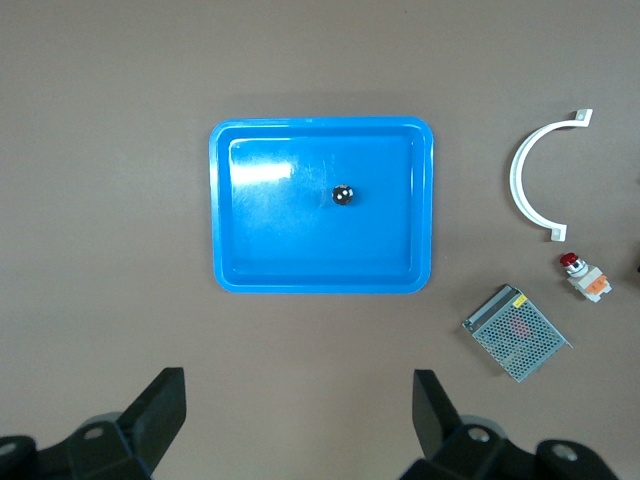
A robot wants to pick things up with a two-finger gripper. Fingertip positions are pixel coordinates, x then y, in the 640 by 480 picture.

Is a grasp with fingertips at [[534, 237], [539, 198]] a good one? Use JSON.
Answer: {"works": true}

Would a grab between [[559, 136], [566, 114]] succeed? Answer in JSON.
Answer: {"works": true}

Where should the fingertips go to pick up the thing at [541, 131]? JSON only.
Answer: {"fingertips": [[502, 169], [523, 172]]}

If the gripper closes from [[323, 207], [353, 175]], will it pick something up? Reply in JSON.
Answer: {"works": true}

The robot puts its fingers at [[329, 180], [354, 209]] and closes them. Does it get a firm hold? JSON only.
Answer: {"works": true}

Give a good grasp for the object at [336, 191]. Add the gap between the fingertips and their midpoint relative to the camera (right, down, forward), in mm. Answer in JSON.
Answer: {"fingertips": [[337, 210], [347, 178]], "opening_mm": 50, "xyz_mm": [30, -75, 588]}

